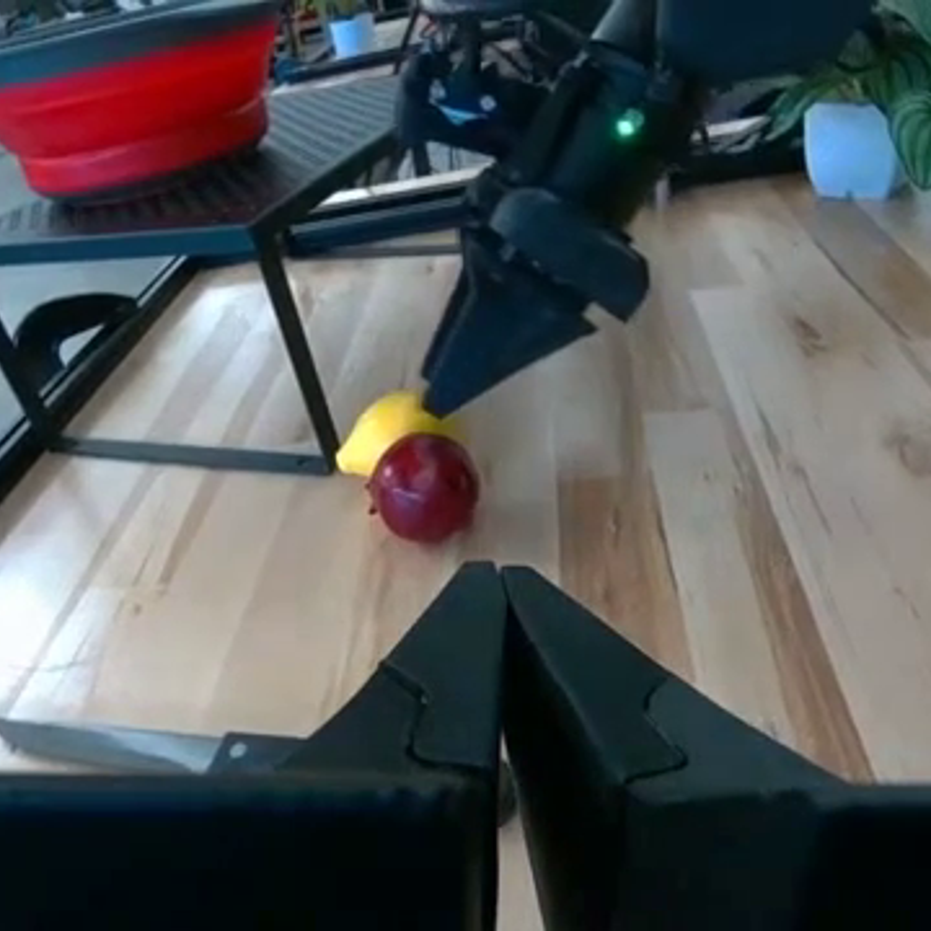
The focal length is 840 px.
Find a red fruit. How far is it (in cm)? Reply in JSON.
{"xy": [422, 487], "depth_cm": 35.8}
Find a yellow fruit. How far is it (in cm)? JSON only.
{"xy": [394, 417], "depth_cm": 40.6}
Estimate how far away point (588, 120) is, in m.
0.33
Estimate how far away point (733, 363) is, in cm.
45.8
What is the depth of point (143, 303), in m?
0.70
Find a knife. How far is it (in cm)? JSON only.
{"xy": [89, 746], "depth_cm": 31.0}
